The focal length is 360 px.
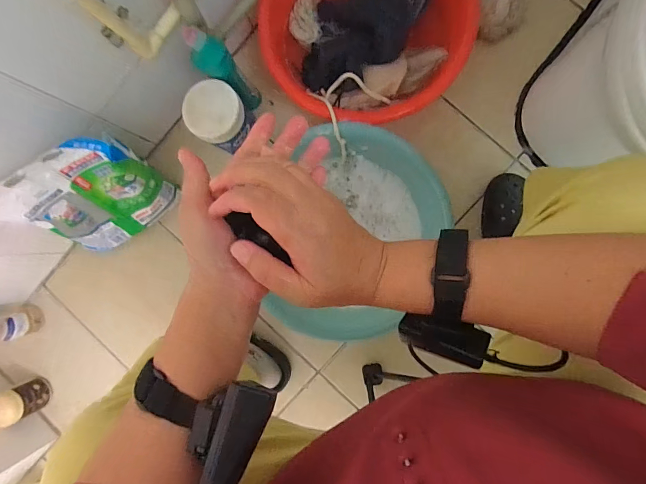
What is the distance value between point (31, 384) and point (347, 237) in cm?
95.5

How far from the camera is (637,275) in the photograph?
0.203 metres

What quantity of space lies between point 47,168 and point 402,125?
66.6cm

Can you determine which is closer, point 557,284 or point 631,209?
point 557,284

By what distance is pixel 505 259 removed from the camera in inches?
9.65

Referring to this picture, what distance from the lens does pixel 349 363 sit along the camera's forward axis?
0.778 m

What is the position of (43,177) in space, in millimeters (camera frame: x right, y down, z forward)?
(-470, -109, 599)

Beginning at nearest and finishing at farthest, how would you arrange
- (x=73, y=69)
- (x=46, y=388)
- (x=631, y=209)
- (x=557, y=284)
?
1. (x=557, y=284)
2. (x=631, y=209)
3. (x=73, y=69)
4. (x=46, y=388)

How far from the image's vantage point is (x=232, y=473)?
241 millimetres

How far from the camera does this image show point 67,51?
0.524 meters

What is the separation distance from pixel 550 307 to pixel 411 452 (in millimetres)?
132

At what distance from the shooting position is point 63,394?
2.898ft

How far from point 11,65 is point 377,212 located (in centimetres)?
60.9

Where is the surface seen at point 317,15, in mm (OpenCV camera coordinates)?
(-10, -445, 702)

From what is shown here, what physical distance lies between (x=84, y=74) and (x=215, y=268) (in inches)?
19.73

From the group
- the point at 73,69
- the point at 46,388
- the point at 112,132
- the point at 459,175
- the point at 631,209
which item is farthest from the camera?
the point at 46,388

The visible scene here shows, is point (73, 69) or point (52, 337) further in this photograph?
point (52, 337)

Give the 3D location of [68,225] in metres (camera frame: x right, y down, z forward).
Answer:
(-0.500, -0.033, 0.701)

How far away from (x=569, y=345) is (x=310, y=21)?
71.2cm

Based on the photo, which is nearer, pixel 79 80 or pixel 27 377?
pixel 79 80

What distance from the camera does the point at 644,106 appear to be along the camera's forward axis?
33.1 cm

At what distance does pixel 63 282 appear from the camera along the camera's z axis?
82.2 cm

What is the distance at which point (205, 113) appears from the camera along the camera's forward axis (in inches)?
25.19
